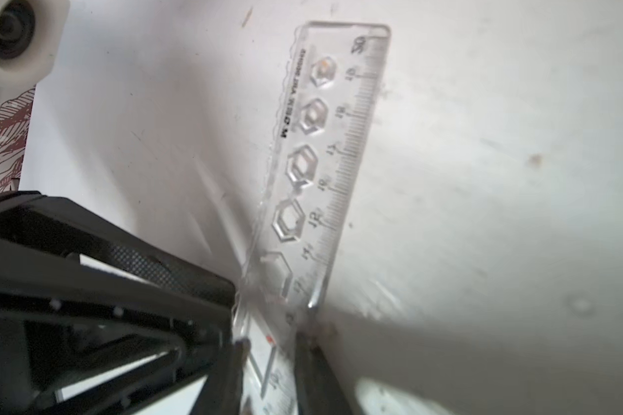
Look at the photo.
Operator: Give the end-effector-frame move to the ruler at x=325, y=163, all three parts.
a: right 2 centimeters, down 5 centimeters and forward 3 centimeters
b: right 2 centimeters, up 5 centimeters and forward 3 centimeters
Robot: b
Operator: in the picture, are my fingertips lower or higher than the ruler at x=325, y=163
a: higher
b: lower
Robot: b
